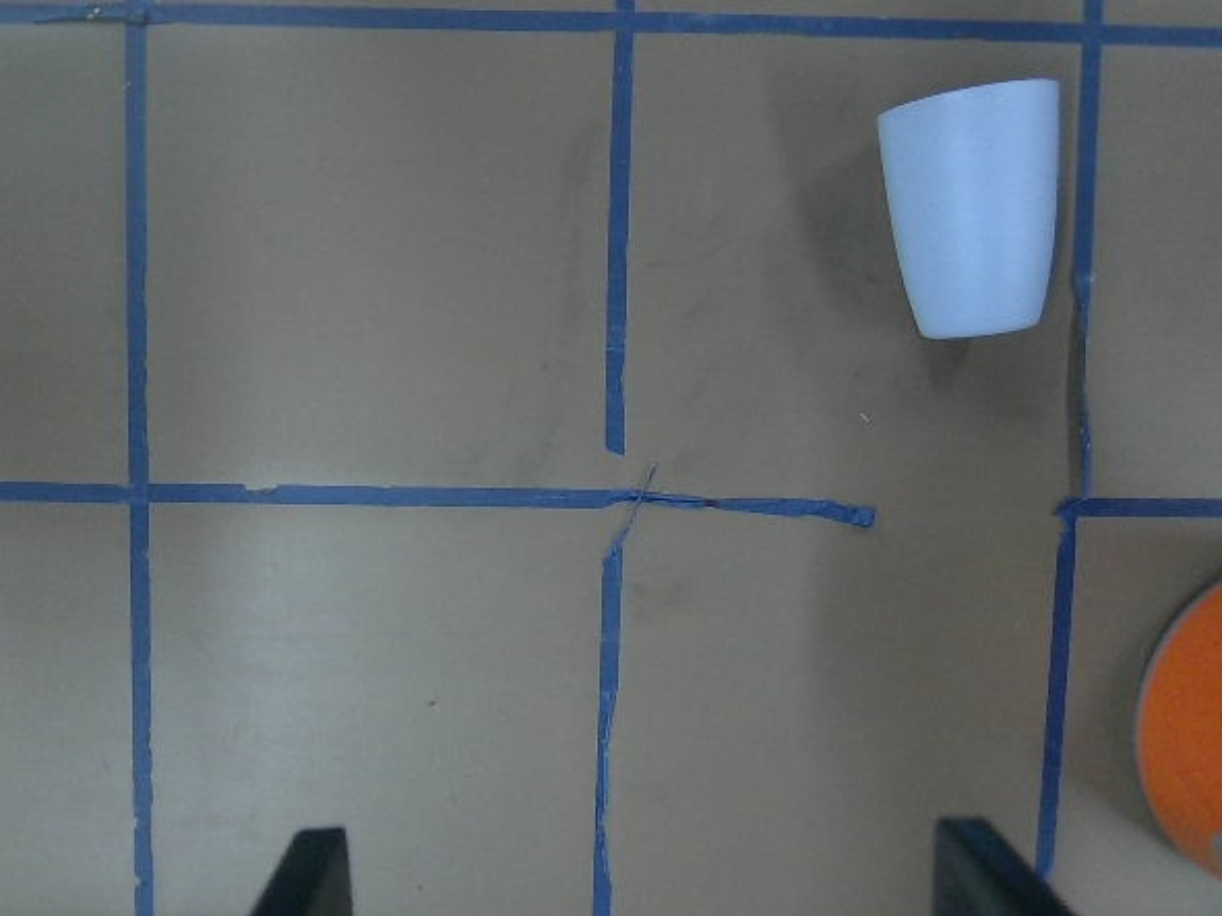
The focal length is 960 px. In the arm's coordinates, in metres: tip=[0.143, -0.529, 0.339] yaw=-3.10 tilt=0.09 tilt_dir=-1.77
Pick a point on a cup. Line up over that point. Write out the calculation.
Cup: pixel (970, 154)
Where the gripper would land: (580, 599)
Error right in the picture ≈ 0.173 m
Error up in the picture ≈ 0.201 m
Picture right, in the arm's axes = (cos(yaw), sin(yaw)) = (cos(-3.10), sin(-3.10)) = (-0.999, -0.042)
Picture up, in the arm's axes = (-sin(yaw), cos(yaw)) = (0.042, -0.999)
Move = error right * picture right + error up * picture up = 0.173 * (-0.999, -0.042) + 0.201 * (0.042, -0.999) = (-0.164, -0.208) m
New position = tip + move = (0.143, -0.529) + (-0.164, -0.208) = (-0.021, -0.737) m
Distance to move = sqrt((-0.164)^2 + (-0.208)^2) = 0.265 m
Already lined up (within 0.02 m)? 0.265 >= 0.02, so no
